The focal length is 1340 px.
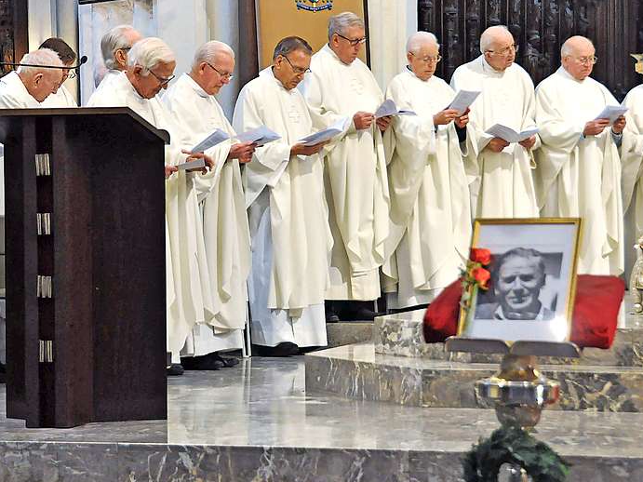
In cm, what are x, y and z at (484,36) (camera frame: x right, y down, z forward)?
(110, -138, 907)

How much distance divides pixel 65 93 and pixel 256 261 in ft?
4.95

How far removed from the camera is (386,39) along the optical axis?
9603 millimetres

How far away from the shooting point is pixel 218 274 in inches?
288

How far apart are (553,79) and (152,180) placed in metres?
4.57

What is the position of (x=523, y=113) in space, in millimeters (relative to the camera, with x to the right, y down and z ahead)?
(1349, -849, 8962)

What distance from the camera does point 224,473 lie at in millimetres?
4778

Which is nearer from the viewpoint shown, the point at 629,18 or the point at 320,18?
the point at 320,18

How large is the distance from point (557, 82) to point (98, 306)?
4815mm

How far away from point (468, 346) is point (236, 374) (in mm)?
3876

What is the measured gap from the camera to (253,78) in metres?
8.89

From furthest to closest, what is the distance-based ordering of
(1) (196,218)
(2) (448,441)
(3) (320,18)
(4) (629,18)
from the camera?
(4) (629,18), (3) (320,18), (1) (196,218), (2) (448,441)

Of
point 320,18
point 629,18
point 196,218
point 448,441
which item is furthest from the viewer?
point 629,18

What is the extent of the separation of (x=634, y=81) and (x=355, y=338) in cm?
435

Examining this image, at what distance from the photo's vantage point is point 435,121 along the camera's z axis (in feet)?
26.9

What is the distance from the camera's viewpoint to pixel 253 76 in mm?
8895

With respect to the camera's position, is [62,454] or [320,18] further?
[320,18]

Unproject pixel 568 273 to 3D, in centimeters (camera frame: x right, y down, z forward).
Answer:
(57, 7, 313)

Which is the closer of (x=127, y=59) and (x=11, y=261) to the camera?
(x=11, y=261)

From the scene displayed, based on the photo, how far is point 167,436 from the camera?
4.97 m

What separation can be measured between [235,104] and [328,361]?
275 centimetres

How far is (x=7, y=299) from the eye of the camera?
18.5 feet

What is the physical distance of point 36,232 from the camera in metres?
5.13
